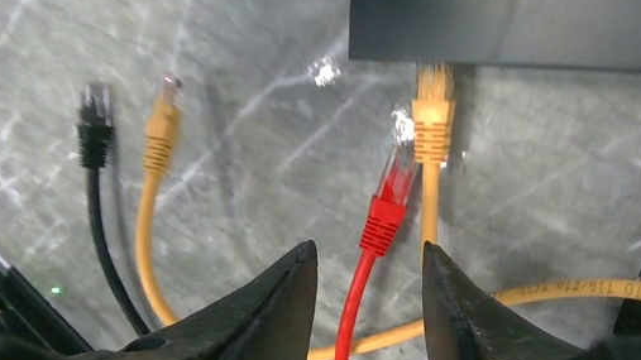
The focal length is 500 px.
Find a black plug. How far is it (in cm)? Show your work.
Position in the image: (95, 125)
Edges: (95, 82), (95, 168)
Size in pixels = 168 - 82 = 86 px
True size ≈ 4.5 cm
Distance from the camera = focal length × true size / size in pixels = 500 × 4.5 / 86 = 26.2 cm
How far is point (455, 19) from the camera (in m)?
0.152
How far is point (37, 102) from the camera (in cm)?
28.0
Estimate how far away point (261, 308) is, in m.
0.093
